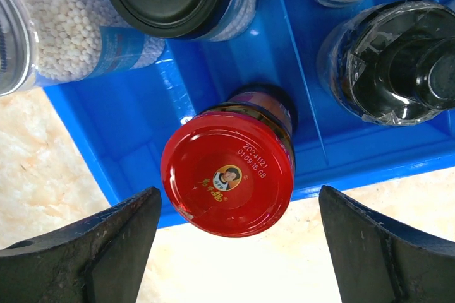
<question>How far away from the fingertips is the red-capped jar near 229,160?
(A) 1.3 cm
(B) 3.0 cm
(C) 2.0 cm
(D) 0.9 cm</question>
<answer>(B) 3.0 cm</answer>
